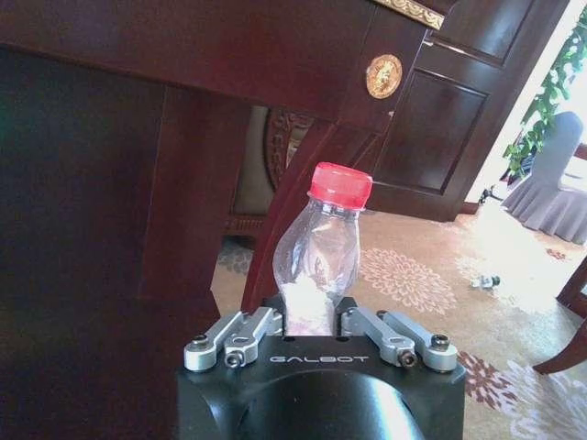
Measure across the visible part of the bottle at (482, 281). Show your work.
Real size ≈ 13.3 cm
Edge pixels: (470, 281), (500, 281)
Apparent size = 500 - 470 = 30 px
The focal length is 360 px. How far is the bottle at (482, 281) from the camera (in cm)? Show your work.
Depth = focal length · real size / apparent size = 360 · 13.3 / 30 = 159.6 cm
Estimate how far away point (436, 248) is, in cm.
191.7
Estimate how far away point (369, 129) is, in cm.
39.7
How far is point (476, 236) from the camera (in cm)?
229.8
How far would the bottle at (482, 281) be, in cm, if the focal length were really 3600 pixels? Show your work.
Depth = focal length · real size / apparent size = 3600 · 13.3 / 30 = 1596.0 cm
